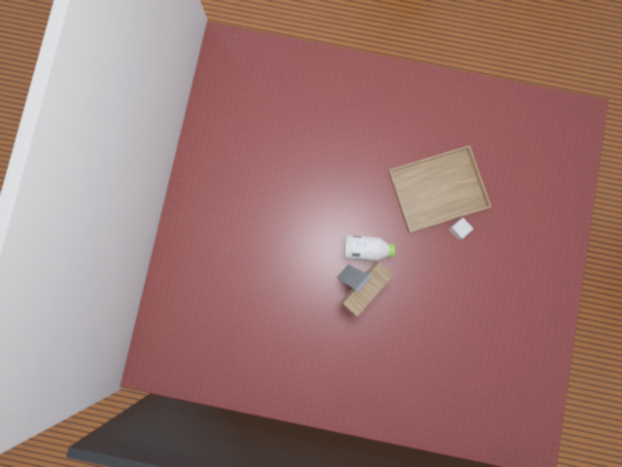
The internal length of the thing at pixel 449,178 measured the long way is 0.197 m.
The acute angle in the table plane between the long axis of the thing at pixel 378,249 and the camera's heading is 87 degrees.
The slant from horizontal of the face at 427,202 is 0 degrees.
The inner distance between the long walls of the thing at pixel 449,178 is 0.151 m.
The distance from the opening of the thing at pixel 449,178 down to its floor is 0.019 m.
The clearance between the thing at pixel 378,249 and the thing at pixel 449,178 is 0.049 m.
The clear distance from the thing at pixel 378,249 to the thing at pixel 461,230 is 0.142 m.
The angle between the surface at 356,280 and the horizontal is 72 degrees.
